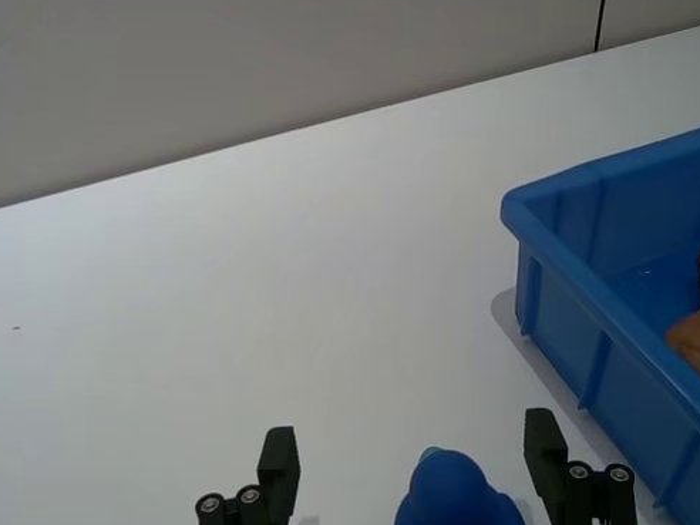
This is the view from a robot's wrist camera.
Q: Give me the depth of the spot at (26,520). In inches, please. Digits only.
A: 9.1
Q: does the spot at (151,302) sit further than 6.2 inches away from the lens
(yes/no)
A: Yes.
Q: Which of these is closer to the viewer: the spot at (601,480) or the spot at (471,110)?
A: spot at (601,480)
